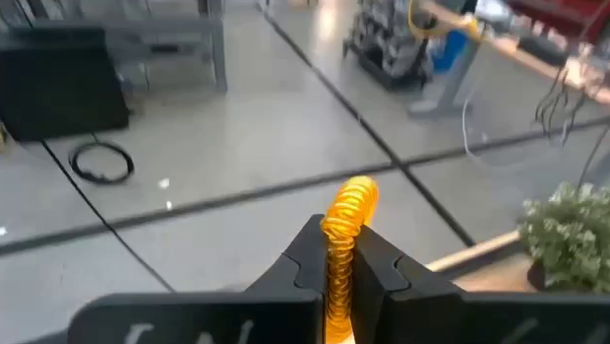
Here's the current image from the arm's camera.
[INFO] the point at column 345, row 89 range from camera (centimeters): 291
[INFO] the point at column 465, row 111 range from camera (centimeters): 287
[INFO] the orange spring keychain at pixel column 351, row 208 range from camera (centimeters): 9
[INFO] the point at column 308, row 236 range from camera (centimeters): 9
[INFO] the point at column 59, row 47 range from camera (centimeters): 165
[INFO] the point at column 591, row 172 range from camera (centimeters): 191
